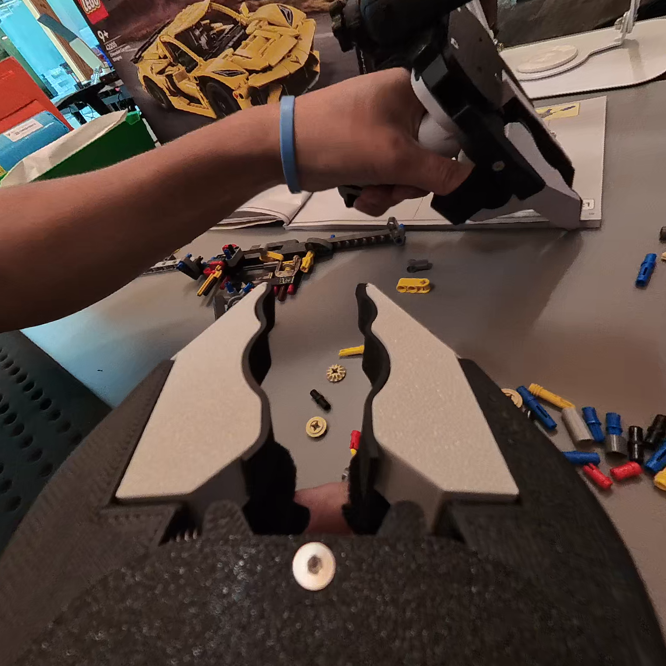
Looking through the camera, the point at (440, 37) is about 16.6 cm away.
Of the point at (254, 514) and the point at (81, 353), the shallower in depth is the point at (254, 514).
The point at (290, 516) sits 17.6 cm from the camera.
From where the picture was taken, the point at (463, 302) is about 24.0 cm away.
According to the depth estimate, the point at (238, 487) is 7.0 cm from the camera.
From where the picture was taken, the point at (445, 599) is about 4.8 cm away.
